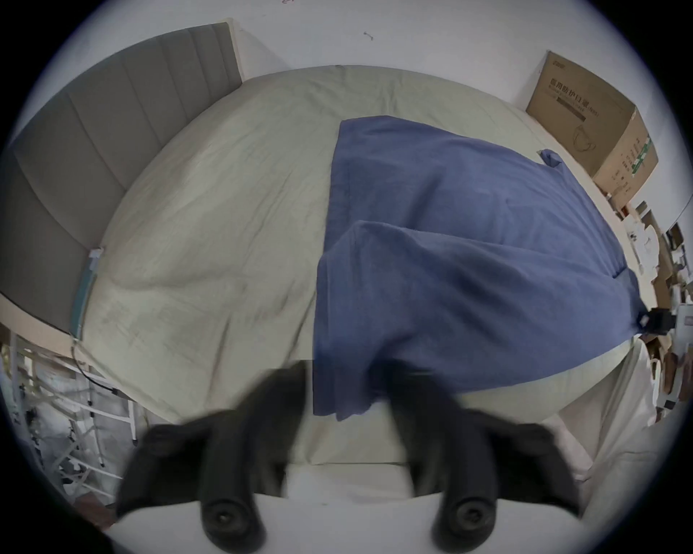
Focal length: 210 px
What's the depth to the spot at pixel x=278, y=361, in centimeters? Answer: 12.9 centimeters.
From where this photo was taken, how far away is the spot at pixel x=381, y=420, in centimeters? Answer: 11.6 centimeters.
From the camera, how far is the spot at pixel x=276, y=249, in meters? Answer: 0.167 meters.
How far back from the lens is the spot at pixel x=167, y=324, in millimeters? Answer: 135 millimeters.
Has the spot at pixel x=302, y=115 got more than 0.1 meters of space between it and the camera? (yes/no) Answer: Yes.
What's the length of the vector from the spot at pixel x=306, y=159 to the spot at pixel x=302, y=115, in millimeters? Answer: 159 millimeters.
